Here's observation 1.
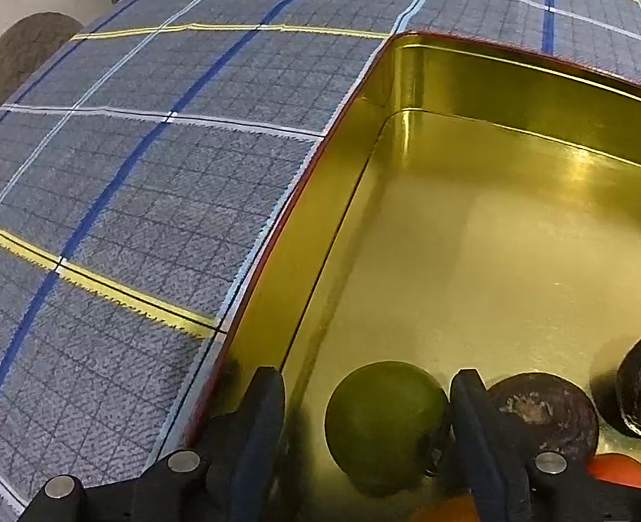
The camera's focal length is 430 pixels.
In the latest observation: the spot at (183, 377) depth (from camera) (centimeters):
15.5
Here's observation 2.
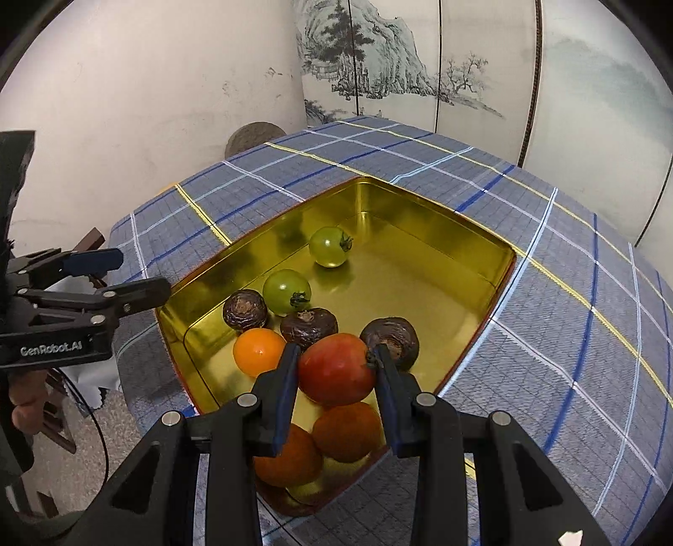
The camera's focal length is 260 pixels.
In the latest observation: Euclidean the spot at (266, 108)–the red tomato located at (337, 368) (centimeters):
180.8
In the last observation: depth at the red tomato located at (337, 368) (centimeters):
9.4
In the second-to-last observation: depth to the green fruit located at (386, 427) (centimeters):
10.7
